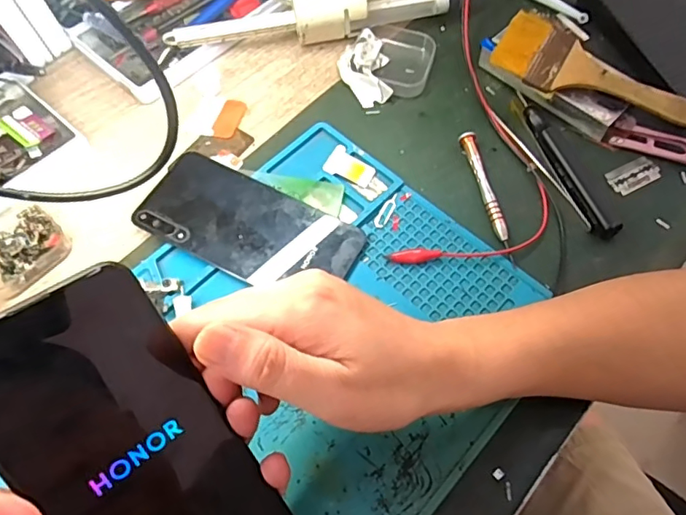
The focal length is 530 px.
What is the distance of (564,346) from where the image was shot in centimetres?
26.3

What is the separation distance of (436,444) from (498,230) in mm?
156

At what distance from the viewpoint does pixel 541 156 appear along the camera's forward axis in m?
0.397

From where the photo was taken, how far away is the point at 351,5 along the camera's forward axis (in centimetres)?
43.4

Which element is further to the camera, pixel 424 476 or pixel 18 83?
pixel 18 83

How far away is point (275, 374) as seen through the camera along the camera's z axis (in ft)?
0.694

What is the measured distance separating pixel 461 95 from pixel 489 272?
0.165 meters

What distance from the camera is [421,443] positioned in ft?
1.021

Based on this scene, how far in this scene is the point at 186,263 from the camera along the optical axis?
1.233ft

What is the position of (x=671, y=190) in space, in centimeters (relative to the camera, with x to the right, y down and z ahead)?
(25.4, -5.2, 38.4)

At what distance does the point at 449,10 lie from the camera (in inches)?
18.08

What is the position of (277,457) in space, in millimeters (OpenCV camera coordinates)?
(-30, 94, 250)

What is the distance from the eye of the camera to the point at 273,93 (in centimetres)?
45.5

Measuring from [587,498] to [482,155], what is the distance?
360 millimetres

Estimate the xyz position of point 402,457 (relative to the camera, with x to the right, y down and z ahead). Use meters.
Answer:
(0.036, 0.119, 0.309)

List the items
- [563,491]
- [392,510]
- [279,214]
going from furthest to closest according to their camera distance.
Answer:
[563,491] → [279,214] → [392,510]

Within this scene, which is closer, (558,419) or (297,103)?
(558,419)

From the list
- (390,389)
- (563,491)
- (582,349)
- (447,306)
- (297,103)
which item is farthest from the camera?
(563,491)

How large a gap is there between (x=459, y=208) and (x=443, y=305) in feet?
0.260

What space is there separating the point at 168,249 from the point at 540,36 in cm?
33.4

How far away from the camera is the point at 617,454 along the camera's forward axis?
0.533m

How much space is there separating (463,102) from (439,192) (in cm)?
9.3

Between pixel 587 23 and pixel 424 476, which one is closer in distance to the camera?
pixel 424 476
